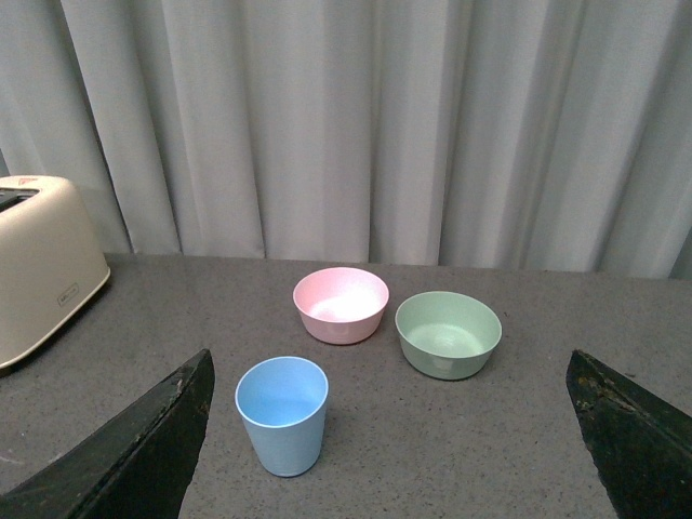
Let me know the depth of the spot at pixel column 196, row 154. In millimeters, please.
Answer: 605 millimeters.
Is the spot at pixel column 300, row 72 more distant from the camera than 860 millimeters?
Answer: No.
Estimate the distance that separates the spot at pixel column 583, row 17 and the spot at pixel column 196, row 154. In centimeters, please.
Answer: 53.8 centimeters.
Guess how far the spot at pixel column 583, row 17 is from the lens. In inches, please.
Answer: 21.2 inches.
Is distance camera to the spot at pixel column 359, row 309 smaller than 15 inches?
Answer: No.
